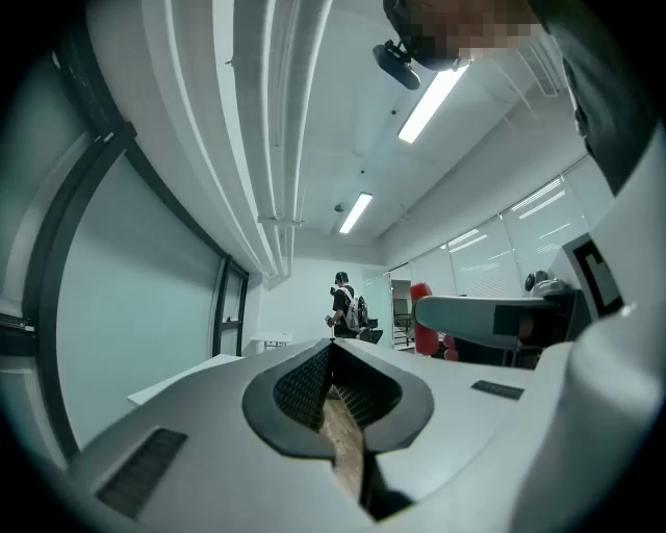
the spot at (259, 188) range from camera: 1.03 metres
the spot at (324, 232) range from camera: 4.24 metres
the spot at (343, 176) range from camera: 2.48 metres
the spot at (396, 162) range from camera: 2.19 metres
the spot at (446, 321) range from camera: 0.09 metres
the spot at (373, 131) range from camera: 1.68 metres
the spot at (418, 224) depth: 3.26 metres
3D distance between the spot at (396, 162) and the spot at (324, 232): 2.54 metres
